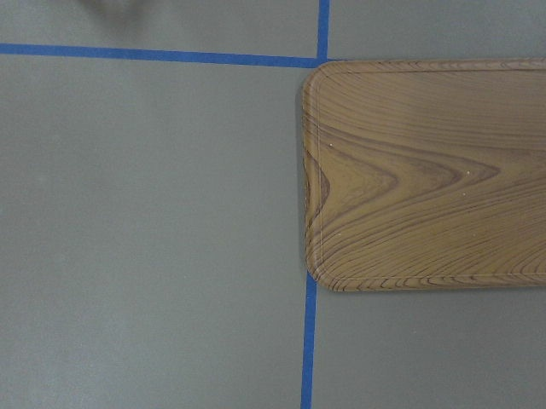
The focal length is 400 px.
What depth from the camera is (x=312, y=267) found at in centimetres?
37.1

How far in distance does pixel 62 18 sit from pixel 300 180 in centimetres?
27.8

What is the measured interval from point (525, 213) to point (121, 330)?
39.7 centimetres

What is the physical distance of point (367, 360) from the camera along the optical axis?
1.242ft

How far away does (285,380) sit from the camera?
1.239 feet

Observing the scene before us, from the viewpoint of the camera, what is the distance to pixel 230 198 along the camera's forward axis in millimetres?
380

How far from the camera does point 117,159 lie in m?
0.379

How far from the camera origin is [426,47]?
383mm

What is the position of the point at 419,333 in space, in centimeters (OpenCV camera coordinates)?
(13.9, 12.1, 37.9)

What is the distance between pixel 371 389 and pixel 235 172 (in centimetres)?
24.5

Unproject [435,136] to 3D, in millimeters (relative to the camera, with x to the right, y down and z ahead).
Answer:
(151, -66, 371)

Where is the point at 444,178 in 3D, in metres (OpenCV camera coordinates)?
(0.159, -0.026, 0.370)

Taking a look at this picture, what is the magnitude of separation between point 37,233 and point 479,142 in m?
0.426

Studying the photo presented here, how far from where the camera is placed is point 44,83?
1.245 feet

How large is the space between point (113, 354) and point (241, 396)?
0.129 metres

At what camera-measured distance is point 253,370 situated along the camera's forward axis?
1.239 ft

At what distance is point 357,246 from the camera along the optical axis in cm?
36.9

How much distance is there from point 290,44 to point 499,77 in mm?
200
